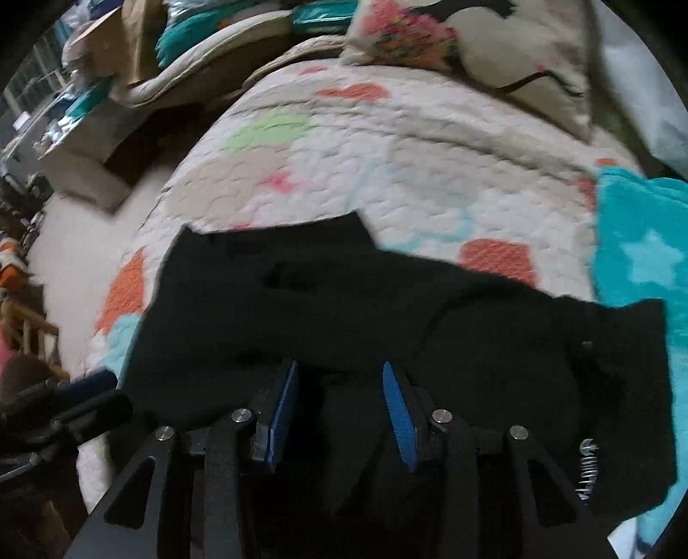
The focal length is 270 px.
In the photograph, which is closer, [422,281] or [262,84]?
[422,281]

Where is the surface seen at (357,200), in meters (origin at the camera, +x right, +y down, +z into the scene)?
(0.012, -0.072, 0.190)

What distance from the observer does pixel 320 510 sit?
0.09 metres

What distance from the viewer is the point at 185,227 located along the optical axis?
0.583 ft

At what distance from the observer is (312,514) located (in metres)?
0.09

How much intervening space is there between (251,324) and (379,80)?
1.089ft

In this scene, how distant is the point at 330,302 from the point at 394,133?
18.4 cm

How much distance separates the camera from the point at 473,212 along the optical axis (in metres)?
0.18

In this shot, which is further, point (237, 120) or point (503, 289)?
point (237, 120)

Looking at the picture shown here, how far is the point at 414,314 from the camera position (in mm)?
130

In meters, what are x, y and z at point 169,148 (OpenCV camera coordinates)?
(-0.766, -0.661, 0.859)

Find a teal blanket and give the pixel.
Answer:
(640, 257)

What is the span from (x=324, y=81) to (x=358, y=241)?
273mm

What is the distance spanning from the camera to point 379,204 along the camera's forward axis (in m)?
0.19

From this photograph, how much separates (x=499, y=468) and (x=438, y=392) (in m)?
0.06

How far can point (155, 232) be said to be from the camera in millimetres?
203

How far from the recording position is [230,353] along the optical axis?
0.420ft

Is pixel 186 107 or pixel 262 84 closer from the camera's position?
pixel 262 84
